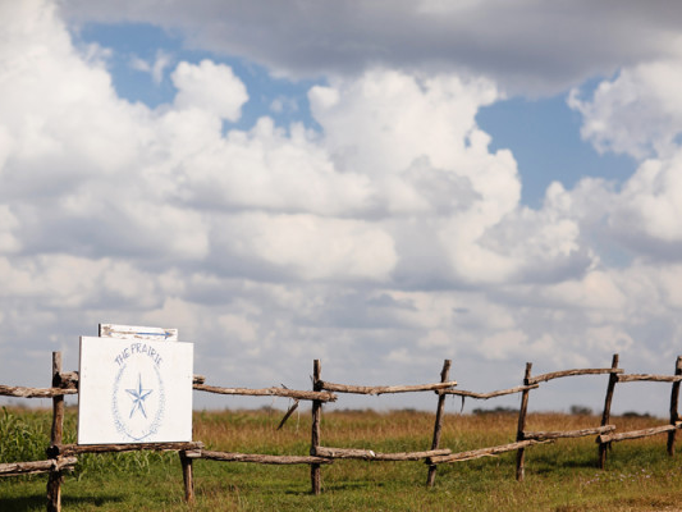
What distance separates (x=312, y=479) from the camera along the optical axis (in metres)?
14.1

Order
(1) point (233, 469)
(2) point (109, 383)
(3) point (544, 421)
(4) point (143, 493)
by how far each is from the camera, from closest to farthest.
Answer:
(2) point (109, 383)
(4) point (143, 493)
(1) point (233, 469)
(3) point (544, 421)

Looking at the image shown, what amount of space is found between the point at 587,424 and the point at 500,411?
293 inches

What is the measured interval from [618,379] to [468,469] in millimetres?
3840

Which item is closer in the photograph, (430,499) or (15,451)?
(430,499)

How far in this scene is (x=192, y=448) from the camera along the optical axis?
12939mm

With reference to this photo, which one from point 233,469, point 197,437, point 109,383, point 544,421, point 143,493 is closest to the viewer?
point 109,383

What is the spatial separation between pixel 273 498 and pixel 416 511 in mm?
2464

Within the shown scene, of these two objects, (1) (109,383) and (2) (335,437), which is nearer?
(1) (109,383)

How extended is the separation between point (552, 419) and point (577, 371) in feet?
33.2

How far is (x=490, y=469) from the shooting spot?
17.0 meters

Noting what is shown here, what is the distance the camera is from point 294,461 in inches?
539

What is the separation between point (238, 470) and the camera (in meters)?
17.4

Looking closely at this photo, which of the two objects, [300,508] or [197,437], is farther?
[197,437]

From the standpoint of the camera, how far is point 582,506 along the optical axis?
1264 centimetres

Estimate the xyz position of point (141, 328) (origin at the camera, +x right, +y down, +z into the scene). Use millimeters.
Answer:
(-3067, 1112, 12478)

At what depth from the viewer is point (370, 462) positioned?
17.9 meters

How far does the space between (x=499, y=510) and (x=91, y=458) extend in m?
8.47

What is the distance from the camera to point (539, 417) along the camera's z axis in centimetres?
2692

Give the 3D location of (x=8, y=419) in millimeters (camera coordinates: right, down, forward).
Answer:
(-6849, 3360, 16743)

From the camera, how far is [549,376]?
1666cm

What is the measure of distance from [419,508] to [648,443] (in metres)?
10.0

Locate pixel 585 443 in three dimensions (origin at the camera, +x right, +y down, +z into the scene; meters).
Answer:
(5.85, 4.49, 19.32)
